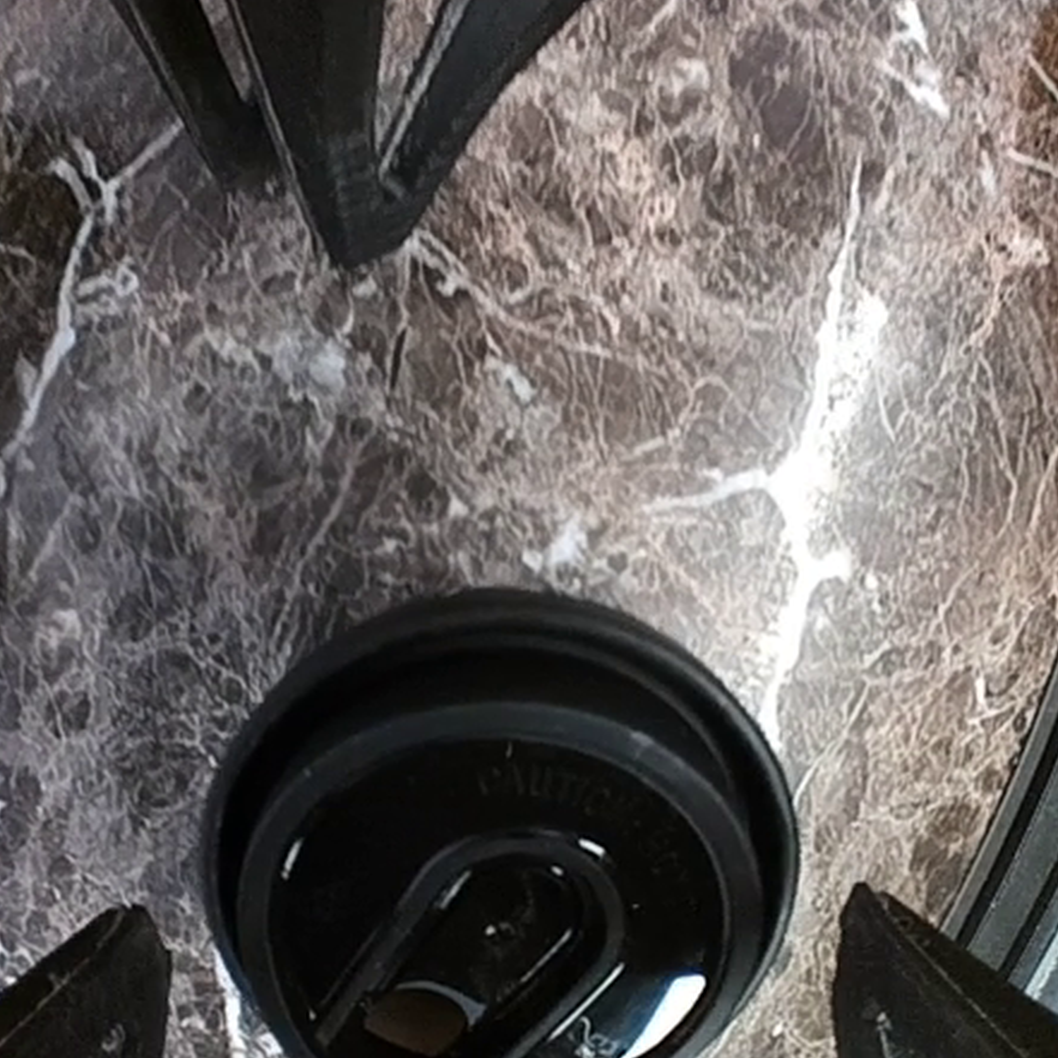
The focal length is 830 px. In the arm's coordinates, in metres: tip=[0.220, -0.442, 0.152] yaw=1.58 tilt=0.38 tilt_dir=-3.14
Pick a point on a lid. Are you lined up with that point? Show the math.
Lid: pixel (497, 845)
Spot straight below the gripper: (499, 917)
Gap right in the image ≈ -0.001 m
Gap up in the image ≈ 0.012 m
Image right, in the arm's axes = (cos(yaw), sin(yaw)) = (cos(1.58), sin(1.58)) = (-0.009, 1.000)
Image up, in the arm's axes = (-sin(yaw), cos(yaw)) = (-1.000, -0.009)
Move = gap right × image right + gap up × image up = -0.001 × (-0.009, 1.000) + 0.012 × (-1.000, -0.009) = (-0.012, -0.001) m
Goal = tip + move = (0.220, -0.442) + (-0.012, -0.001) = (0.208, -0.443) m
Length of the move = √((-0.012)² + (-0.001)²) = 0.012 m
Lined up (within 0.02 m)? 0.012 < 0.02, so yes
